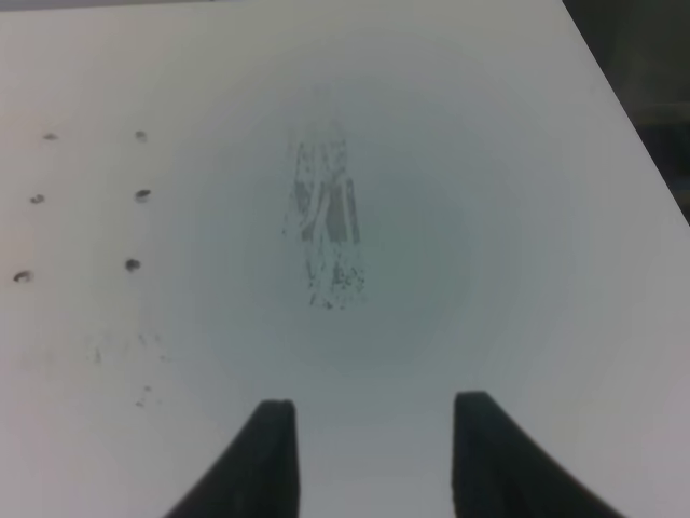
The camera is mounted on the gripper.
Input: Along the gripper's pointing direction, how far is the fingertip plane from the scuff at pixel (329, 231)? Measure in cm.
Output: 34.7
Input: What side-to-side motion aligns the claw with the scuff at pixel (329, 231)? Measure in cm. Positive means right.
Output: -1.3
